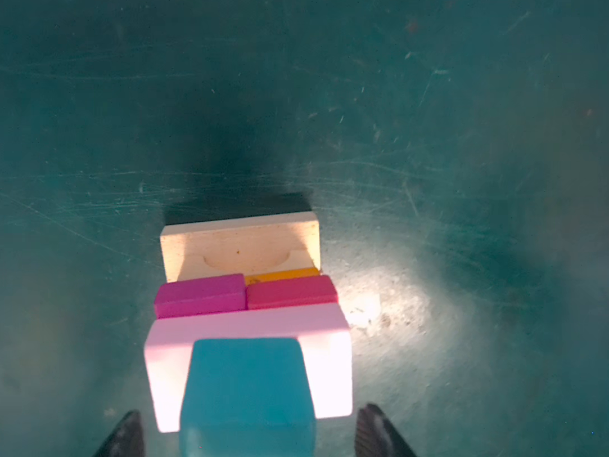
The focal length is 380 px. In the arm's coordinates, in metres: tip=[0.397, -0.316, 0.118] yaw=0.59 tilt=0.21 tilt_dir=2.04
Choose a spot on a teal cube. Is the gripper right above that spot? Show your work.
Teal cube: pixel (248, 393)
Going straight down, the gripper lands at: (245, 428)
Error right in the picture ≈ 0.001 m
Error up in the picture ≈ 0.009 m
Picture right, in the arm's axes = (cos(yaw), sin(yaw)) = (cos(0.59), sin(0.59)) = (0.831, 0.556)
Picture up, in the arm's axes = (-sin(yaw), cos(yaw)) = (-0.556, 0.831)
Move = error right × picture right + error up × picture up = 0.001 × (0.831, 0.556) + 0.009 × (-0.556, 0.831) = (-0.004, 0.008) m
Goal = tip + move = (0.397, -0.316) + (-0.004, 0.008) = (0.393, -0.308) m
Distance to move = √((-0.004)² + 0.008²) = 0.009 m
Lined up (within 0.02 m)? 0.009 < 0.02, so yes
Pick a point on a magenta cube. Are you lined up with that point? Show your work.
Magenta cube: pixel (200, 301)
Going straight down, the gripper lands at: (245, 428)
Error right in the picture ≈ -0.014 m
Error up in the picture ≈ 0.013 m
Picture right, in the arm's axes = (cos(yaw), sin(yaw)) = (cos(0.59), sin(0.59)) = (0.831, 0.556)
Picture up, in the arm's axes = (-sin(yaw), cos(yaw)) = (-0.556, 0.831)
Move = error right × picture right + error up × picture up = -0.014 × (0.831, 0.556) + 0.013 × (-0.556, 0.831) = (-0.019, 0.003) m
Goal = tip + move = (0.397, -0.316) + (-0.019, 0.003) = (0.378, -0.313) m
Distance to move = √((-0.019)² + 0.003²) = 0.019 m
Lined up (within 0.02 m)? 0.019 < 0.02, so yes
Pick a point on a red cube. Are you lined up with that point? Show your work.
Red cube: pixel (291, 293)
Going straight down, the gripper lands at: (245, 428)
Error right in the picture ≈ 0.017 m
Error up in the picture ≈ 0.013 m
Picture right, in the arm's axes = (cos(yaw), sin(yaw)) = (cos(0.59), sin(0.59)) = (0.831, 0.556)
Picture up, in the arm's axes = (-sin(yaw), cos(yaw)) = (-0.556, 0.831)
Move = error right × picture right + error up × picture up = 0.017 × (0.831, 0.556) + 0.013 × (-0.556, 0.831) = (0.007, 0.020) m
Goal = tip + move = (0.397, -0.316) + (0.007, 0.020) = (0.404, -0.296) m
Distance to move = √(0.007² + 0.020²) = 0.021 m
Lined up (within 0.02 m)? 0.021 ≥ 0.02, so no
